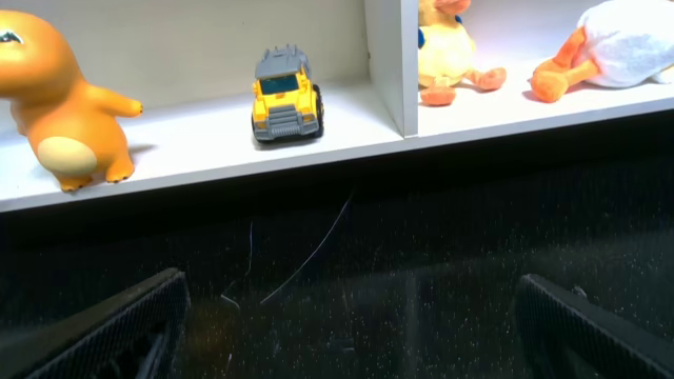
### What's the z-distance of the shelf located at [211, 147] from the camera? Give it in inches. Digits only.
13.1

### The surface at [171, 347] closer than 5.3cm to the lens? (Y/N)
N

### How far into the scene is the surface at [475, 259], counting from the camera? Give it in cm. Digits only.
29.7

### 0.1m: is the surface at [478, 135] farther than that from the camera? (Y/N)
Y

